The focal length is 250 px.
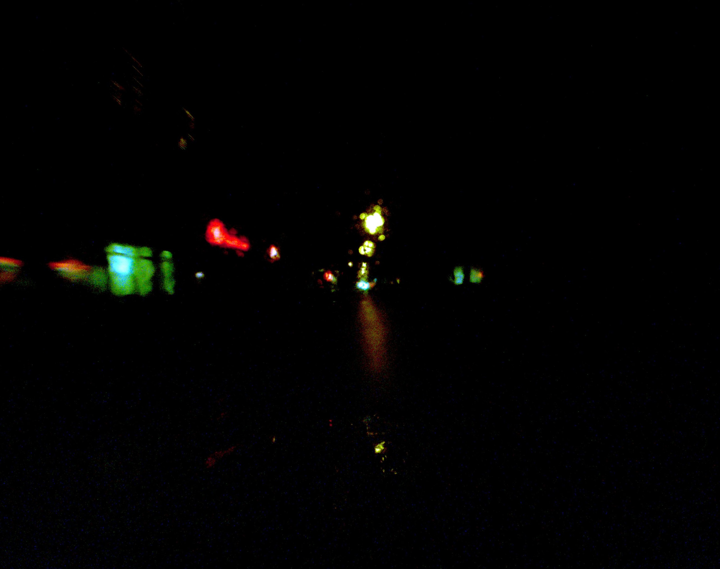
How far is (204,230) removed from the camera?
11579mm

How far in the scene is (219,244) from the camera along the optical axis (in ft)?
41.6

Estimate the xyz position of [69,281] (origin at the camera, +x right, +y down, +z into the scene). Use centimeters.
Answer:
(-923, -19, 797)

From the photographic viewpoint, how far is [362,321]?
10.9m

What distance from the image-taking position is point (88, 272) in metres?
8.73

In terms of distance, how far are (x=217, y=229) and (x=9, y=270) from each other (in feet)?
21.2

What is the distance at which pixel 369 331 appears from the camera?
8552 millimetres

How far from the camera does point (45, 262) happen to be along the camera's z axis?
5.73 m

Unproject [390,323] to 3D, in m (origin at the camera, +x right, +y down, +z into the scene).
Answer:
(1.17, 1.42, 9.98)

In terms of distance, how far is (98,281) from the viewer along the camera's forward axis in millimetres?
8850

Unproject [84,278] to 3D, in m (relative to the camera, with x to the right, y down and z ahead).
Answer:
(-9.16, -0.28, 8.35)

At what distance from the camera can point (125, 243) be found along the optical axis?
9500 millimetres

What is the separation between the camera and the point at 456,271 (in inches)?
981

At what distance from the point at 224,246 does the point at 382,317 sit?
897cm
